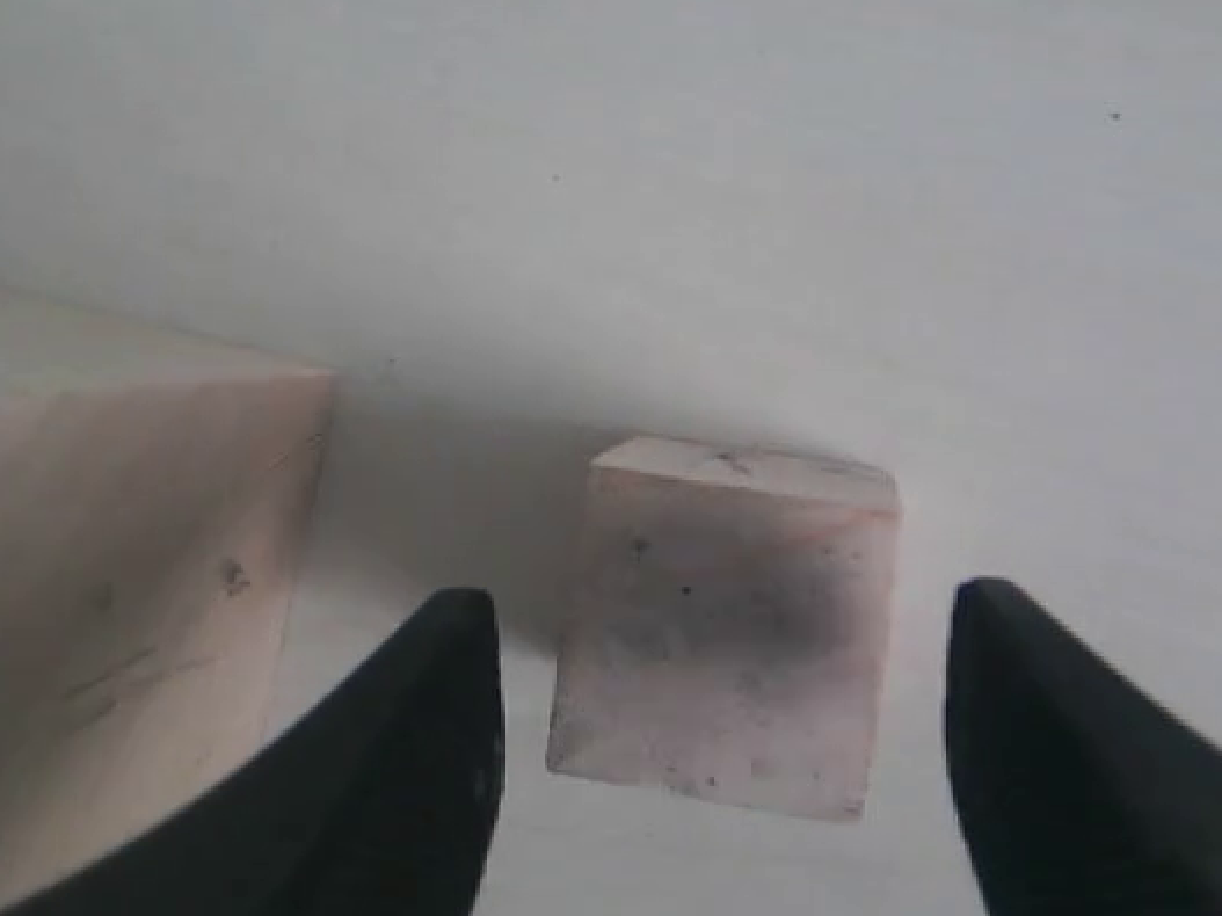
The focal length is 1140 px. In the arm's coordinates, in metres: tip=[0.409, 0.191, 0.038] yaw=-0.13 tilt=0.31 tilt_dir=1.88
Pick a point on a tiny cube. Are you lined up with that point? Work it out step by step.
Tiny cube: at (719, 641)
Going straight down, the gripper lands at: (744, 612)
Offset right in the image ≈ -0.003 m
Offset up in the image ≈ -0.003 m
Image right, in the arm's axes = (cos(yaw), sin(yaw)) = (cos(-0.13), sin(-0.13)) = (0.992, -0.130)
Image up, in the arm's axes = (-sin(yaw), cos(yaw)) = (0.130, 0.992)
Move = offset right × image right + offset up × image up = -0.003 × (0.992, -0.130) + (-0.003) × (0.130, 0.992) = (-0.003, -0.003) m
New position = tip + move = (0.409, 0.191) + (-0.003, -0.003) = (0.406, 0.188) m
Length of the move = √((-0.003)² + (-0.003)²) = 0.004 m
Lined up (within 0.02 m)? 0.004 < 0.02, so yes
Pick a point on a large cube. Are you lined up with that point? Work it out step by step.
Large cube: at (112, 583)
Going straight down, the gripper lands at: (744, 612)
Offset right in the image ≈ -0.080 m
Offset up in the image ≈ 0.002 m
Image right, in the arm's axes = (cos(yaw), sin(yaw)) = (cos(-0.13), sin(-0.13)) = (0.992, -0.130)
Image up, in the arm's axes = (-sin(yaw), cos(yaw)) = (0.130, 0.992)
Move = offset right × image right + offset up × image up = -0.080 × (0.992, -0.130) + 0.002 × (0.130, 0.992) = (-0.079, 0.012) m
New position = tip + move = (0.409, 0.191) + (-0.079, 0.012) = (0.330, 0.203) m
Length of the move = √((-0.079)² + 0.012²) = 0.080 m
Lined up (within 0.02 m)? 0.080 ≥ 0.02, so no
